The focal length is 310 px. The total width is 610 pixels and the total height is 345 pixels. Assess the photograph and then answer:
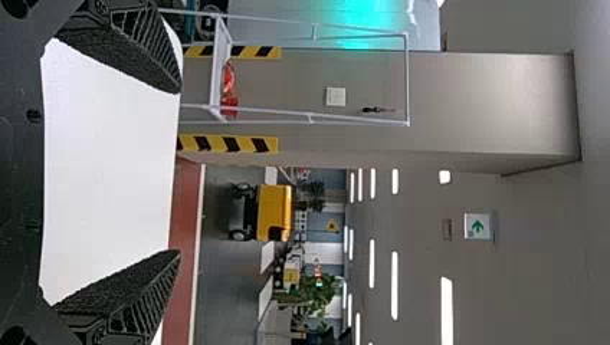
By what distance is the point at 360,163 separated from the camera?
241.8cm

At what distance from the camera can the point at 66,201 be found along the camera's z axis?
1.036 feet

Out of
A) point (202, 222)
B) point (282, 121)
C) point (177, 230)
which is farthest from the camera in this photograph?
point (202, 222)

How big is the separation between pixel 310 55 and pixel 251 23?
448 millimetres

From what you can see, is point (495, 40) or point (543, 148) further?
point (495, 40)

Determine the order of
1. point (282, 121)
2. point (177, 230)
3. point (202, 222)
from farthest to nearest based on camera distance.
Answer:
point (202, 222) → point (177, 230) → point (282, 121)

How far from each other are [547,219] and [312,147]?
5.715 ft

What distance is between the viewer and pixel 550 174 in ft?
7.110

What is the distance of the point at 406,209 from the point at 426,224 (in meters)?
0.995

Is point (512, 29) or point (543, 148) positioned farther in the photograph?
point (512, 29)

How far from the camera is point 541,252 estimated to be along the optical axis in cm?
223.3

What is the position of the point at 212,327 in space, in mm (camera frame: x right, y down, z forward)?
(-1015, 1706, 3384)

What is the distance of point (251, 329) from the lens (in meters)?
5.589

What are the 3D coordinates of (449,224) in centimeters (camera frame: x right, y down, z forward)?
(174.4, 65.0, 374.6)

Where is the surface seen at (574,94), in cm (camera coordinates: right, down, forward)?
(171.3, -49.0, 195.9)

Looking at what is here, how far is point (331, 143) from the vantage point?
1.986m

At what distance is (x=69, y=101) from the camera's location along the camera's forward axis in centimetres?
31.5

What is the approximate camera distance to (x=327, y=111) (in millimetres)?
2004

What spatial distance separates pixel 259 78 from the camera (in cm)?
206.3

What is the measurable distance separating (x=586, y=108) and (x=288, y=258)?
7966 millimetres

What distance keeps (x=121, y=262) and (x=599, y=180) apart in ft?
7.860

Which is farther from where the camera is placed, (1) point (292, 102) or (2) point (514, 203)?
(2) point (514, 203)

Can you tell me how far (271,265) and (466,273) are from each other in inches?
219.12
